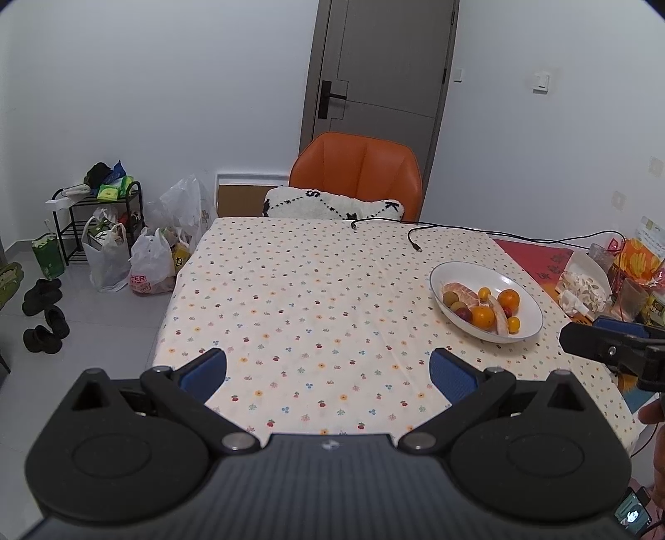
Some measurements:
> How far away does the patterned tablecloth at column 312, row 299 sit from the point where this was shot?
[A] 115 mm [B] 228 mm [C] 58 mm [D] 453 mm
[D]
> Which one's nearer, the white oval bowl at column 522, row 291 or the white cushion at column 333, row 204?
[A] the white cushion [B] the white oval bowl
[B]
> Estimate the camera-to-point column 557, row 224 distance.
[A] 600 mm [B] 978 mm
[B]
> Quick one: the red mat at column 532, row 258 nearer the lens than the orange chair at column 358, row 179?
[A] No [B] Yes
[B]
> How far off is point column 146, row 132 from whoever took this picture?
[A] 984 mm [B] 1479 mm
[B]
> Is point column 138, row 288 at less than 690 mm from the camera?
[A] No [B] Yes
[A]
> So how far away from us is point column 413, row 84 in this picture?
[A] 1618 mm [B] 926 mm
[A]
